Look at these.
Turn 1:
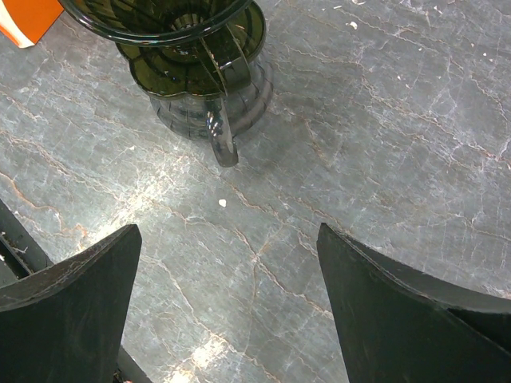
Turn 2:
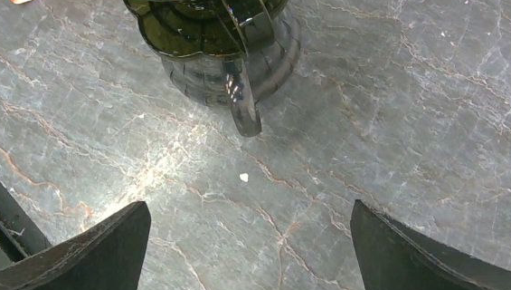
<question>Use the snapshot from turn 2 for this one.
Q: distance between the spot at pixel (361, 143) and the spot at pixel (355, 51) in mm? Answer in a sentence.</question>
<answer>Measured point to point, the spot at pixel (361, 143) and the spot at pixel (355, 51) are 75mm apart.</answer>
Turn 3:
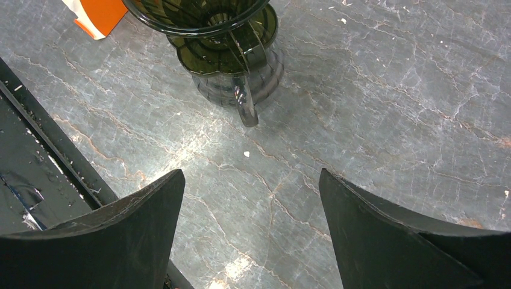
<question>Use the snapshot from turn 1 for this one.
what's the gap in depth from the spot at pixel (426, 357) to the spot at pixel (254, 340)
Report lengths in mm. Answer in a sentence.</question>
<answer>The depth of the spot at pixel (254, 340) minus the depth of the spot at pixel (426, 357) comes out to 221mm.</answer>
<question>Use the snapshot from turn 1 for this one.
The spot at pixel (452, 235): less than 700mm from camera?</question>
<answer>yes</answer>
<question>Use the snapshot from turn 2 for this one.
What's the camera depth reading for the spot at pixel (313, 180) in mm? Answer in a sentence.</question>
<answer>The estimated depth of the spot at pixel (313, 180) from the camera is 302mm.</answer>
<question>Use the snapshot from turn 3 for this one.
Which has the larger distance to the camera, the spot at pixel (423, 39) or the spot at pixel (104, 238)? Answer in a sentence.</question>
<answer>Measured from the camera, the farther of the spot at pixel (423, 39) and the spot at pixel (104, 238) is the spot at pixel (423, 39).</answer>
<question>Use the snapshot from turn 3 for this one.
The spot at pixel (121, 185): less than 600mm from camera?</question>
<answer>yes</answer>
